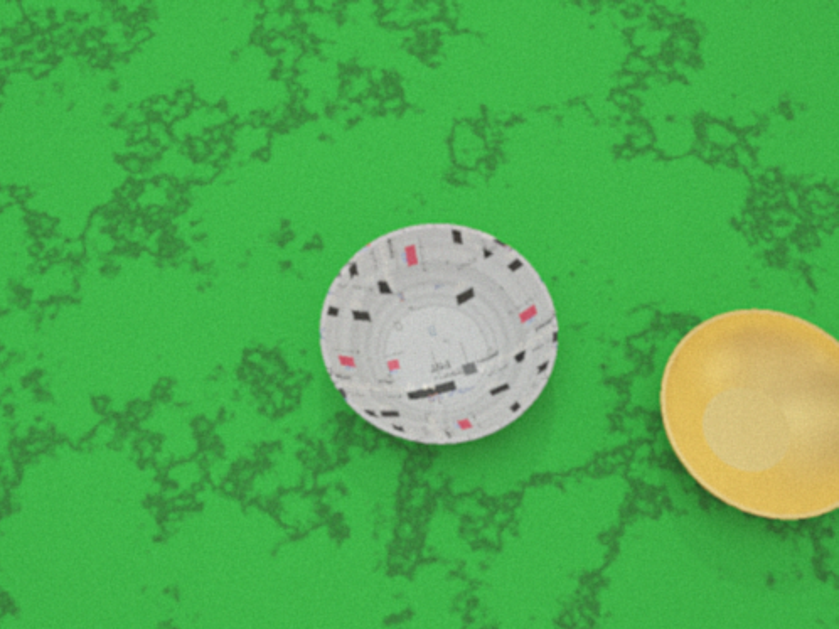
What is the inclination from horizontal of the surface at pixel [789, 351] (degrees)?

49

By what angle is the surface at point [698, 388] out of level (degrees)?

40

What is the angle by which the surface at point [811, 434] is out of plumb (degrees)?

51

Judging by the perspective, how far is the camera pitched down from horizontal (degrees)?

66

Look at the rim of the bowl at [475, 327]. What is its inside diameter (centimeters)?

10.0

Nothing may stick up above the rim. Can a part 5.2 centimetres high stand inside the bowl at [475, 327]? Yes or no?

No

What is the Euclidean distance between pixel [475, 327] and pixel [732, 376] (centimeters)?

12.0

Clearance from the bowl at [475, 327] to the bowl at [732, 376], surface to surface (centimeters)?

4.7

